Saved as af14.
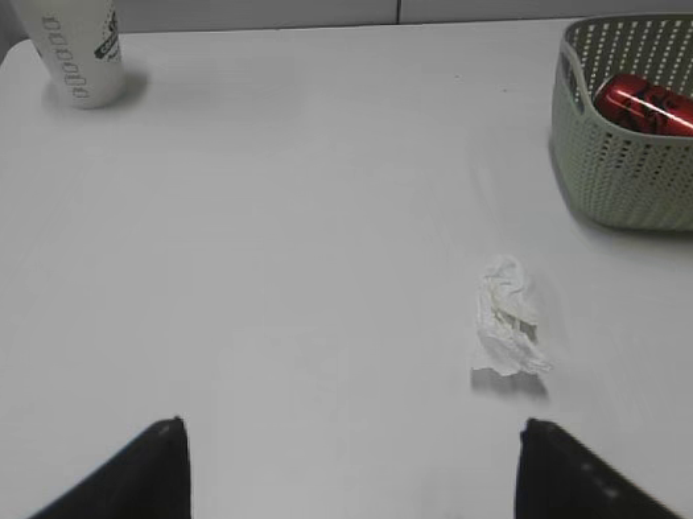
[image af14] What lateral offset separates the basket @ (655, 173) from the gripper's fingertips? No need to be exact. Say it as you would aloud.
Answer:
Two hundred twelve millimetres to the right.
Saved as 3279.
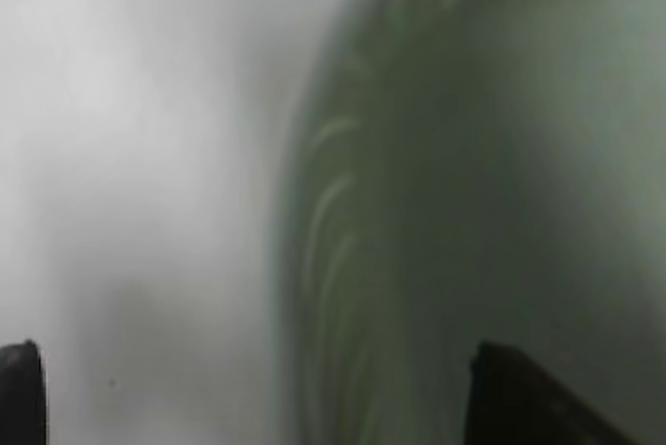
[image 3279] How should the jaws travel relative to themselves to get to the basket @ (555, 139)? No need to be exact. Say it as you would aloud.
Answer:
Fifty-eight millimetres to the right, twenty-three millimetres up and sixty millimetres forward.
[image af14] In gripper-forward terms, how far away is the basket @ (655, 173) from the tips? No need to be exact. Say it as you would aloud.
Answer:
Three hundred forty-nine millimetres.
